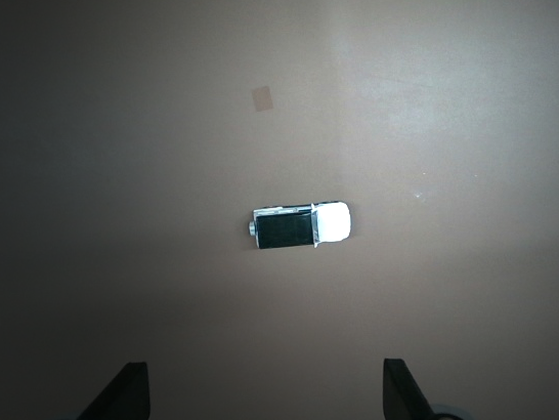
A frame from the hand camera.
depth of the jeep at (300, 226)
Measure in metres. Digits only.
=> 0.499
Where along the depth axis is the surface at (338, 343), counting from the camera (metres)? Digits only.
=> 0.568
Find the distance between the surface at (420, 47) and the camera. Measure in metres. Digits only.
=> 0.513
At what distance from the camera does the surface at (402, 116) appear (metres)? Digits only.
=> 0.525
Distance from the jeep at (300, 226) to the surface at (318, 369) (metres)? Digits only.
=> 0.227
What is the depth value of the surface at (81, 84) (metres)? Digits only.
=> 0.530
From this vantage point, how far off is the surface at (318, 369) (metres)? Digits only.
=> 0.574
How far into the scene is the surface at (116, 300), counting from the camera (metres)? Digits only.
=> 0.568
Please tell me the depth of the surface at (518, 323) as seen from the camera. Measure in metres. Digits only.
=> 0.557
